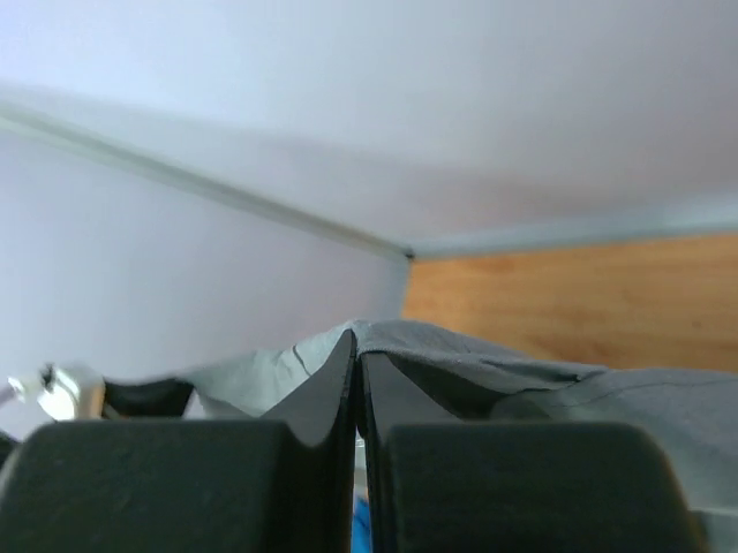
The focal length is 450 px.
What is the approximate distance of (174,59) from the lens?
433 millimetres

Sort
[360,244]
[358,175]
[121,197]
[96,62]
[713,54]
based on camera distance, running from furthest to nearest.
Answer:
[360,244] > [121,197] > [358,175] > [96,62] > [713,54]

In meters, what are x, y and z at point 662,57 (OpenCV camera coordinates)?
(0.197, -0.144, 0.290)

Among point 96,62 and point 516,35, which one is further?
point 96,62

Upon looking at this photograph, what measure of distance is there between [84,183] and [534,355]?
2.477 ft

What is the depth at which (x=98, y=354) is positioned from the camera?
2.417ft

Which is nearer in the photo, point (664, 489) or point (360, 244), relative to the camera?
point (664, 489)

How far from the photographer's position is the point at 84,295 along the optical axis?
0.730 meters

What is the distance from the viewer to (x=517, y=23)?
292mm

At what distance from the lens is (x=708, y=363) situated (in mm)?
431

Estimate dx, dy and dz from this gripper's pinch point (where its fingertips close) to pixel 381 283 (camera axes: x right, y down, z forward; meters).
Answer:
(0.039, 0.000, 0.828)

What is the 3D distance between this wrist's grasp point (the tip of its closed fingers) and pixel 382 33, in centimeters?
27.2

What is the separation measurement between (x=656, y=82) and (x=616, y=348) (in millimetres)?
312

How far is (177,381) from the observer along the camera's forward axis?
50.9 centimetres

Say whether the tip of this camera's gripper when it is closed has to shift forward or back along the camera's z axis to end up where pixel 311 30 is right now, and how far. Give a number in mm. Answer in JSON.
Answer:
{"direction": "forward", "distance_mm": 197}

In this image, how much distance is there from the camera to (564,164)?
0.460m

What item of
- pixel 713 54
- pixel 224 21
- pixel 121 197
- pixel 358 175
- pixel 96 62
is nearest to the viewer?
pixel 713 54

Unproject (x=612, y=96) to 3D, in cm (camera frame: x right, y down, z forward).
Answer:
(19.2, -13.7, 34.0)

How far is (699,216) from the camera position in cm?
47.2

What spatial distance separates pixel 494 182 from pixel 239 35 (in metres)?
0.328

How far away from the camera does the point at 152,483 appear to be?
0.031m

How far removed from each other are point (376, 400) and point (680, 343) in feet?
1.632

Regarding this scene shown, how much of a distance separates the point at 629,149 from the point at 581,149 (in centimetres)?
4.0

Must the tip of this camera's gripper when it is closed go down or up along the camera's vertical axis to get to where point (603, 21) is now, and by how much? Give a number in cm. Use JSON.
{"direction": "up", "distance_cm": 17.8}

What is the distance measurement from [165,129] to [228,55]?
0.264 m

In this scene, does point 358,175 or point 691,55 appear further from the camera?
point 358,175

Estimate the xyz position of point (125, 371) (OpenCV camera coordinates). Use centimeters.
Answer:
(-40.7, 16.5, 75.4)
